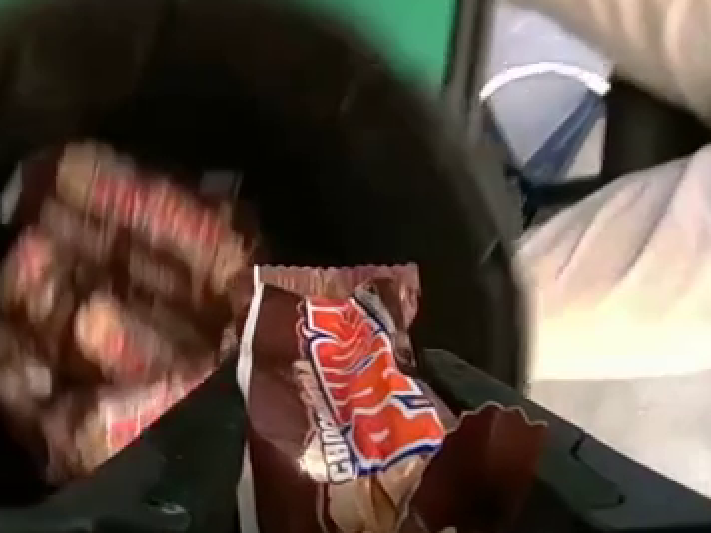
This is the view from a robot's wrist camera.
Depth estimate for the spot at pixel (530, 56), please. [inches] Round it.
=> 48 in.
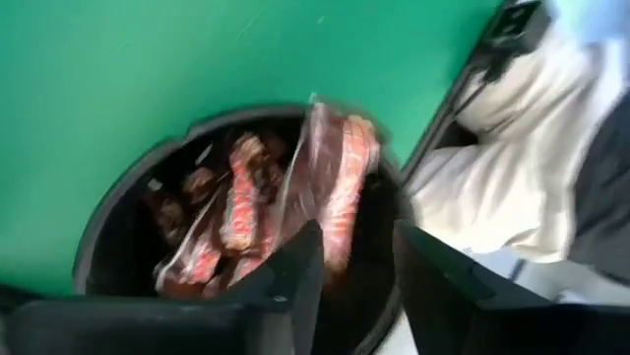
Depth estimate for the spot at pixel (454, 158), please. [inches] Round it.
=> 24 in.
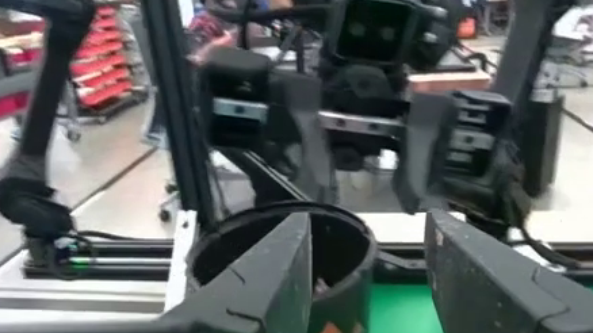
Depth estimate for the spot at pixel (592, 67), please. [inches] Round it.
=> 194 in.
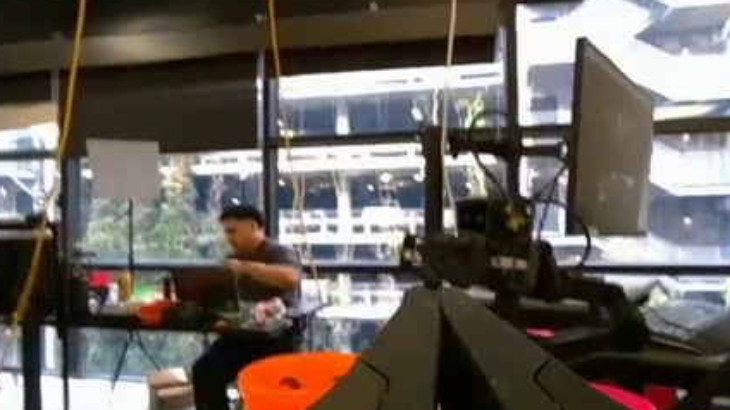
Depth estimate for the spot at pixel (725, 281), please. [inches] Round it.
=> 126 in.
